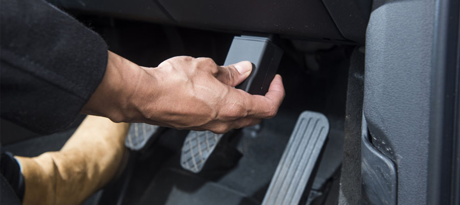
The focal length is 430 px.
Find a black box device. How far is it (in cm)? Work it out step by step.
Position in the image: (258, 60)
Endpoints: (247, 35), (266, 92)
Apparent size = sqrt((266 - 247)^2 + (92 - 35)^2) = 60 px
Real size: about 6.3 cm
Depth = focal length * real size / apparent size = 430 * 6.3 / 60 = 45.1 cm
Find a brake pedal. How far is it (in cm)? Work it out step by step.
Position in the image: (198, 149)
Endpoints: (184, 168), (211, 131)
Apparent size = sqrt((211 - 184)^2 + (168 - 131)^2) = 46 px
Real size: about 6.5 cm
Depth = focal length * real size / apparent size = 430 * 6.5 / 46 = 60.8 cm
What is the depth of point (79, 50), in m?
0.322
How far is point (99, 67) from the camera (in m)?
0.328
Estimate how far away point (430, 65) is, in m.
0.304
